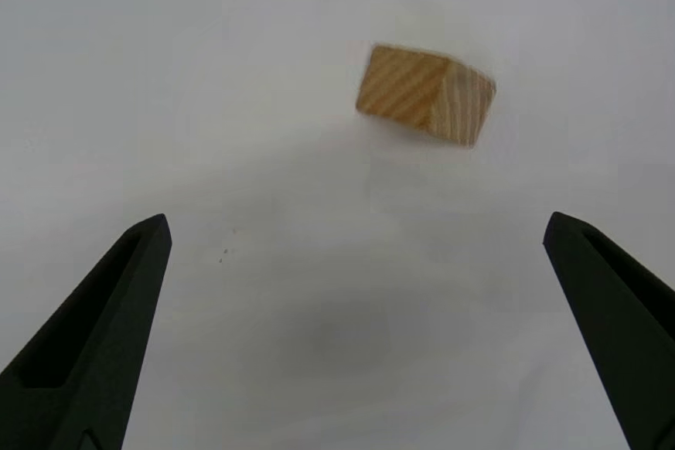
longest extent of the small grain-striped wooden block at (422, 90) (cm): 5
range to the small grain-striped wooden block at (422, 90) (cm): 17
